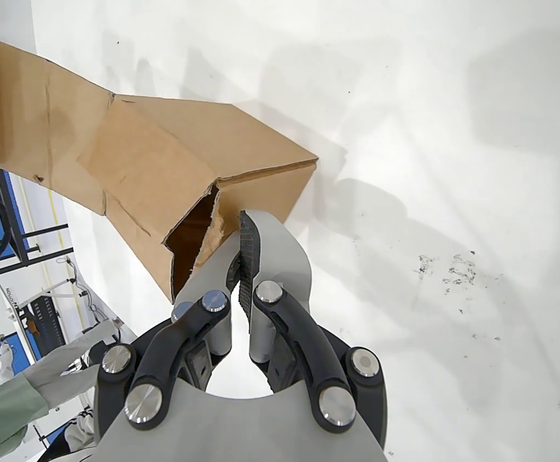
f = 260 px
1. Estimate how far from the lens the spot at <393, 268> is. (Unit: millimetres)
146 mm.
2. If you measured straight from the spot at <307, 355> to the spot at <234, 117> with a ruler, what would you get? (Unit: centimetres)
13.5 cm.
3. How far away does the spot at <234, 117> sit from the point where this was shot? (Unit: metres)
0.153 m.
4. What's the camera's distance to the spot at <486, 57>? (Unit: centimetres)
10.0 cm.
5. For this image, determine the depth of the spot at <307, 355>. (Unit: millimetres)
69 mm.
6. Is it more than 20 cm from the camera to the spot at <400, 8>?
No.
